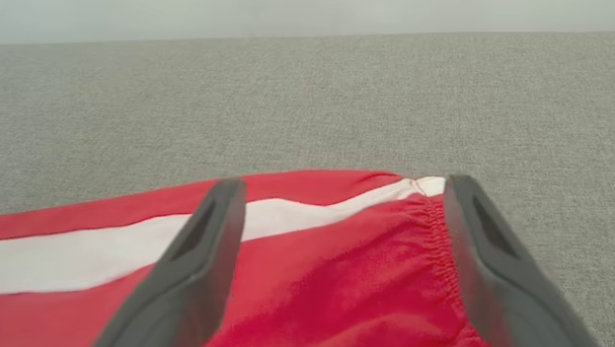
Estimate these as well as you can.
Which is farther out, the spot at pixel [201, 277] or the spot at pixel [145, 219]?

The spot at pixel [145, 219] is the more distant one.

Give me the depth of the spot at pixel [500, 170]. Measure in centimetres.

That's 25.9 centimeters.

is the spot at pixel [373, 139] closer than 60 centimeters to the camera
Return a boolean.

True

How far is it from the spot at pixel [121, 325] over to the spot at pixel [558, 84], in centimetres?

Just about 32.0 centimeters.

